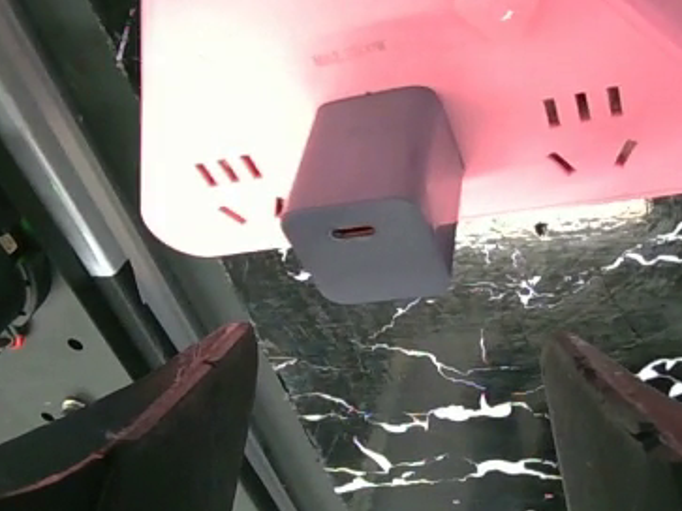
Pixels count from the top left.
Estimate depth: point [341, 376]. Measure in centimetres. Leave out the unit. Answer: 27.0
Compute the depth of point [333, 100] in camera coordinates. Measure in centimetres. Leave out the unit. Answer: 15.5
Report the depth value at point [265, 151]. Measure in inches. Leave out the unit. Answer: 6.7
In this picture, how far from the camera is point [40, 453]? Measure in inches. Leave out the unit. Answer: 3.3
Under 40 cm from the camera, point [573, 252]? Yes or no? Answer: Yes
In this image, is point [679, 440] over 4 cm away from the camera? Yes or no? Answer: Yes
